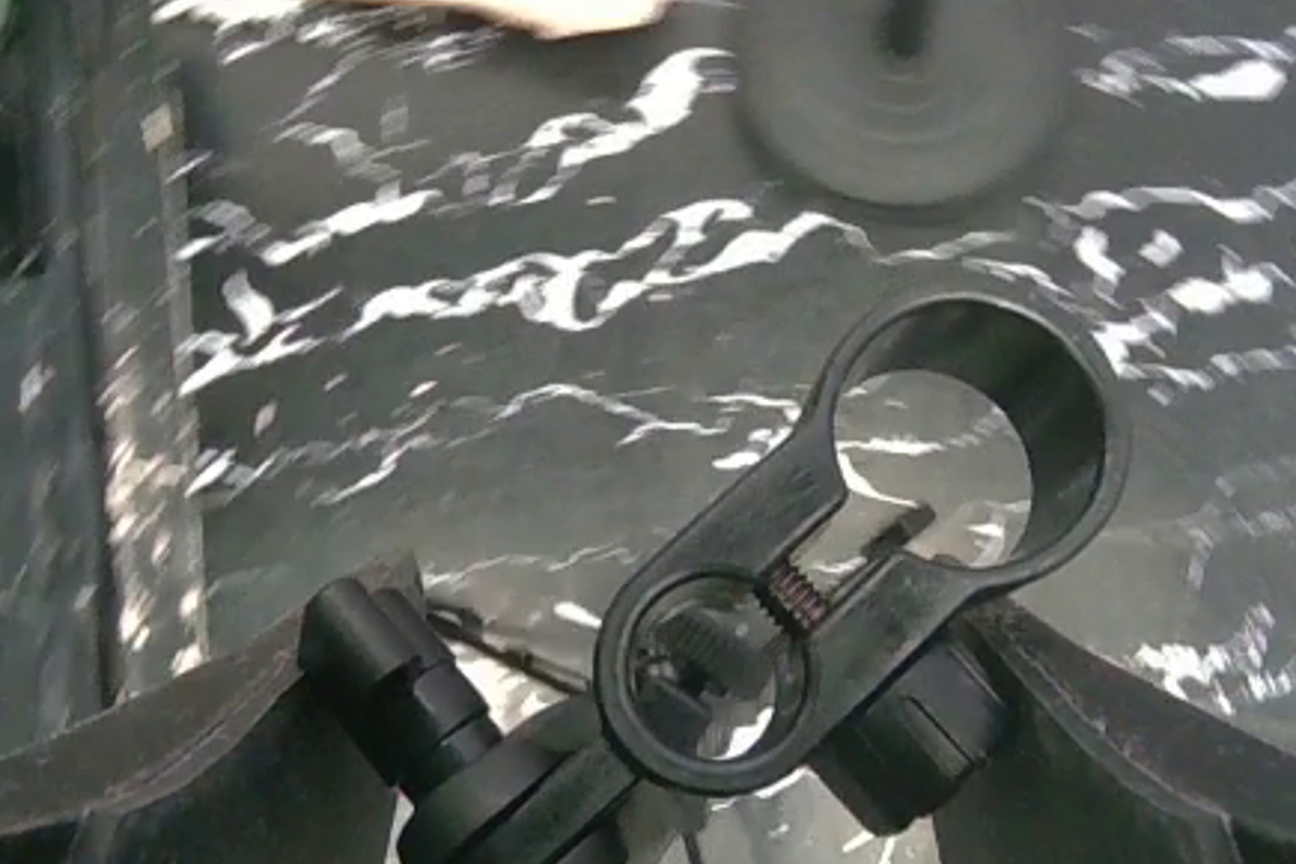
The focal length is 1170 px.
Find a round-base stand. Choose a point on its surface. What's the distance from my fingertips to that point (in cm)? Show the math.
Where the fingertips would meet: at (666, 584), depth ≈ 14.9 cm
Round-base stand: at (871, 126), depth ≈ 37.4 cm
Ahead = object depth - fingertip depth = 37.4 - 14.9 = 22.5 cm
Right of the fingertips ≈ 6.3 cm
Down from the fingertips ≈ -11.7 cm
Total distance = √(ahead² + right² + down²) = √(22.5² + 6.3² + (-11.7)²) = 26.1 cm
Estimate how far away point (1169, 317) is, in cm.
37.1
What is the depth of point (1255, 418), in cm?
36.4
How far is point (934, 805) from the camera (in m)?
0.11
